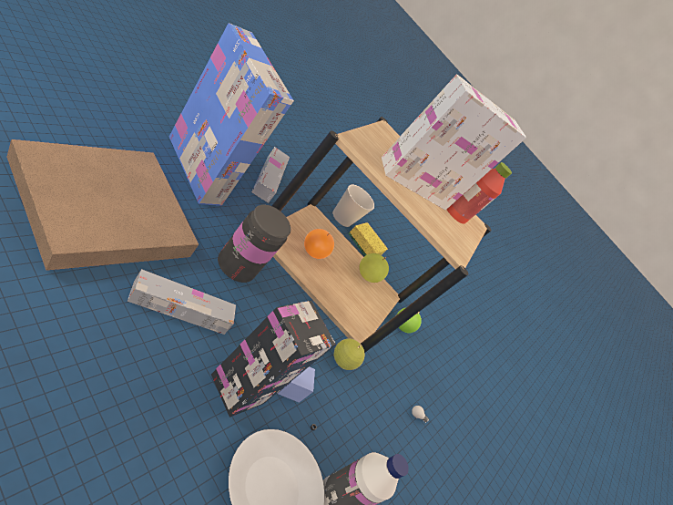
Of the box at pixel (98, 205) and the sponge at pixel (367, 240), the more distant from the viewpoint is the sponge.
From where the picture was taken, the spot at pixel (392, 354) is about 105.7 centimetres away.
Measured in 3D, the distance from the spot at pixel (353, 231) to the box at pixel (98, 205) is 65.6 centimetres.
From the lens, the spot at pixel (537, 388) is about 137.3 centimetres away.
Of the spot at pixel (123, 72) and the plate at pixel (276, 483), the one in front from the camera's view is the plate at pixel (276, 483).
Along the camera's viewing axis, the spot at pixel (379, 292) is 115.8 centimetres out.
Given the spot at pixel (356, 453) and the spot at pixel (353, 231), the farther one from the lens is the spot at pixel (353, 231).
The range from the camera to the spot at pixel (405, 145) is 85.6 centimetres.
